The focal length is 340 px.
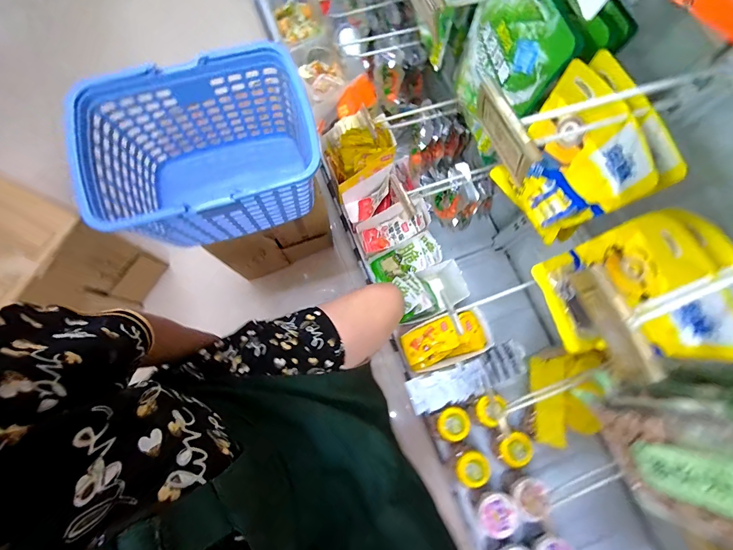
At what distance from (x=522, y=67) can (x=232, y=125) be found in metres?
0.612

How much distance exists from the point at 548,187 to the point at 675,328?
20.7 cm

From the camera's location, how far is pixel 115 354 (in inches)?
9.45

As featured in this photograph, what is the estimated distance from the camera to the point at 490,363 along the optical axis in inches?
32.49

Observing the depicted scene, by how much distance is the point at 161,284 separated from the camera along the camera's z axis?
1184 mm

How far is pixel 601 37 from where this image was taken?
1.150 ft

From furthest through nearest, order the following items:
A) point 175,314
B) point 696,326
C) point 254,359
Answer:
point 175,314, point 254,359, point 696,326

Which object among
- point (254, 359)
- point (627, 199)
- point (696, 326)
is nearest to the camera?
point (696, 326)

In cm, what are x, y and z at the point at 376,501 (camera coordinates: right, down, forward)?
(1.8, 39.7, 59.1)

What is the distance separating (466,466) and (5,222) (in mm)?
1272

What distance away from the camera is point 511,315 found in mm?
1017

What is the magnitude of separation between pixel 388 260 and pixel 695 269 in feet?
2.316

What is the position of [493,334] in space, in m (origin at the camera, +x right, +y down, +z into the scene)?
(0.388, 0.180, 1.029)

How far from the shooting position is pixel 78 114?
0.570 meters

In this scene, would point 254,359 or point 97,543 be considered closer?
point 97,543

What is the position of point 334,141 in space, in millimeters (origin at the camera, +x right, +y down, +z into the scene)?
(-96, -399, 1006)

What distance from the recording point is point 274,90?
0.702 m

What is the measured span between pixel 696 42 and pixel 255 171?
2.668ft

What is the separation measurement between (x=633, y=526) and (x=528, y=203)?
0.935 m

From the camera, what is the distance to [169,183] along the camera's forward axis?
0.799 meters

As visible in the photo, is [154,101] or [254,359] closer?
[254,359]

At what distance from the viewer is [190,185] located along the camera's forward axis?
0.820 metres

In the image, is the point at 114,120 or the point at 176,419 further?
the point at 114,120
